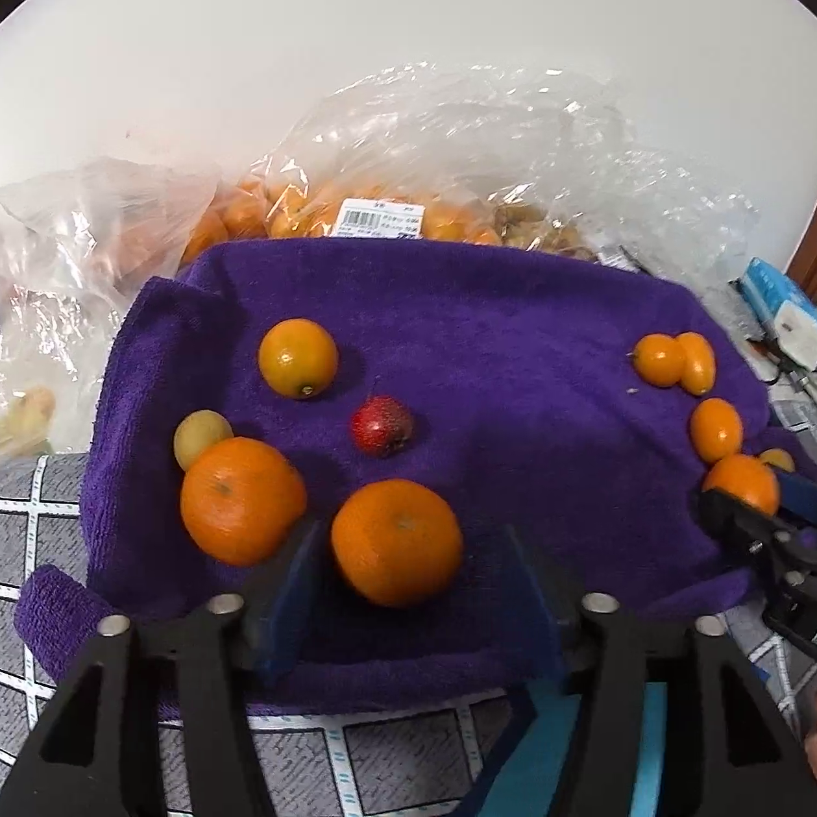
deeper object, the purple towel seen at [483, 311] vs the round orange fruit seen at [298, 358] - The purple towel.
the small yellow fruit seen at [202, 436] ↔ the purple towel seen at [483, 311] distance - 16.4 centimetres.
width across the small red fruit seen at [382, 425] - 2.3 centimetres.
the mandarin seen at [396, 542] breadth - 3.7 centimetres.
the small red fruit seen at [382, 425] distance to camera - 14.2 centimetres.
